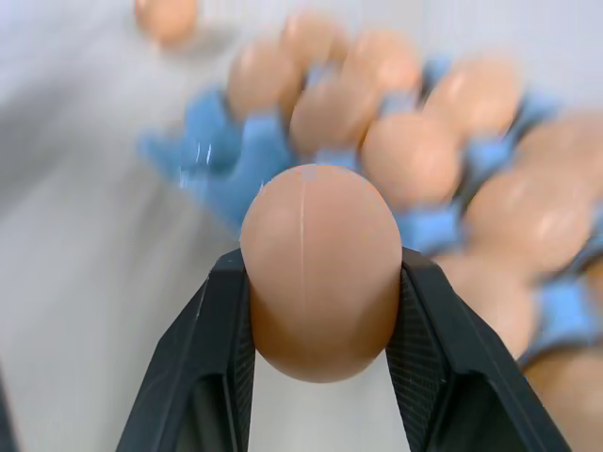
- How long is it, the egg? (in centimetres) Format: JSON
- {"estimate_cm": 4.5}
- In the real world, how wide is the egg? (in centimetres) Format: JSON
- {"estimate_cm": 3.0}
